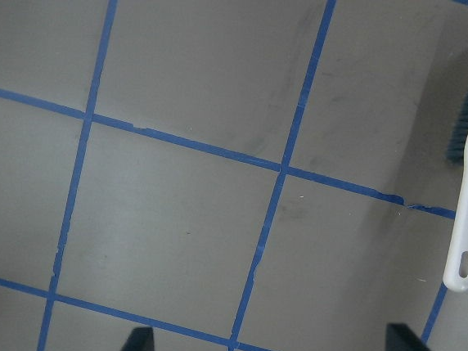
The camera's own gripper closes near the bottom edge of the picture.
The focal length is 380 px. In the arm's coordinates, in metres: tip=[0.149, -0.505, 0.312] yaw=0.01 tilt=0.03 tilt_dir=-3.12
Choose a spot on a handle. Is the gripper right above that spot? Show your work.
Handle: at (459, 266)
Spot straight below the gripper: (257, 219)
Gap right in the image ≈ 0.207 m
Gap up in the image ≈ -0.038 m
Image right, in the arm's axes = (cos(yaw), sin(yaw)) = (cos(0.01), sin(0.01)) = (1.000, 0.010)
Image up, in the arm's axes = (-sin(yaw), cos(yaw)) = (-0.010, 1.000)
Move = gap right · image right + gap up · image up = 0.207 · (1.000, 0.010) + (-0.038) · (-0.010, 1.000) = (0.207, -0.036) m
New position = tip + move = (0.149, -0.505) + (0.207, -0.036) = (0.356, -0.541) m
Length of the move = √(0.207² + (-0.036)²) = 0.210 m
Lined up (within 0.02 m)? 0.210 ≥ 0.02, so no
